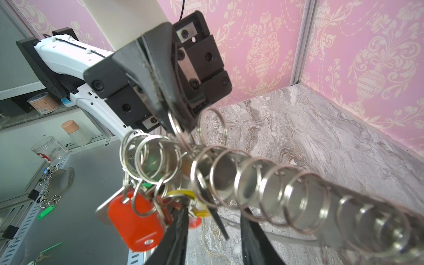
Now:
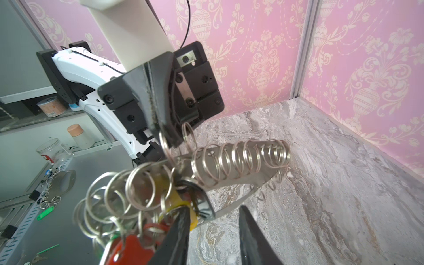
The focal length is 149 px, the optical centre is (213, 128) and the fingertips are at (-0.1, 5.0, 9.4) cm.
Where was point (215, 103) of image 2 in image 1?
[222, 84]
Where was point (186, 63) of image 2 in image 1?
[186, 38]
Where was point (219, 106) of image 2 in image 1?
[226, 87]
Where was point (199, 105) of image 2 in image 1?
[205, 87]
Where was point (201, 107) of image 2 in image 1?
[207, 90]
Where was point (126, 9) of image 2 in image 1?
out of view
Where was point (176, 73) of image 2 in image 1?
[177, 47]
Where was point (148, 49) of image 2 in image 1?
[141, 23]
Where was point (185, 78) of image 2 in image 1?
[187, 54]
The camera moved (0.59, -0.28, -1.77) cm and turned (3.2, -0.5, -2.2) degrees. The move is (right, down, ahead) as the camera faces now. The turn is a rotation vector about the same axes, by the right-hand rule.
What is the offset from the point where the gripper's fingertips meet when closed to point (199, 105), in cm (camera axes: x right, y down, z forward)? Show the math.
Match in image 1: (205, 87)
Lens distortion: small
Without the rotation = (205, 87) rotated by (-3.2, 0.5, 2.2) degrees = (208, 96)
Shift in x = 208 - 199 = 9 px, too small to triangulate
Depth by eye ~ 15.2 cm
Right of the camera = (x - centre x) * depth / focal length = (199 - 213) * 15.2 / 149 = -1.4 cm
Down from the camera = (y - centre y) * depth / focal length = (105 - 128) * 15.2 / 149 = -2.3 cm
From the fingertips = (right, down, depth) - fingertips = (-1.4, -2.3, 15.2) - (-0.1, 5.0, 9.4) = (-1.3, -7.3, 5.8) cm
Between the fingers? no
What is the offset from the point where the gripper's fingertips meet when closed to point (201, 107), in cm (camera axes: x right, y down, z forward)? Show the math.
Match in image 1: (207, 90)
Lens distortion: small
Without the rotation = (207, 90) rotated by (-3.2, 0.5, 2.2) degrees = (210, 99)
Shift in x = 210 - 201 = 9 px, too small to triangulate
Depth by eye ~ 15.3 cm
Right of the camera ~ -1.2 cm
Down from the camera ~ -2.0 cm
From the fingertips = (right, down, depth) - fingertips = (-1.2, -2.0, 15.3) - (-0.1, 5.0, 9.4) = (-1.1, -7.0, 5.9) cm
Between the fingers? no
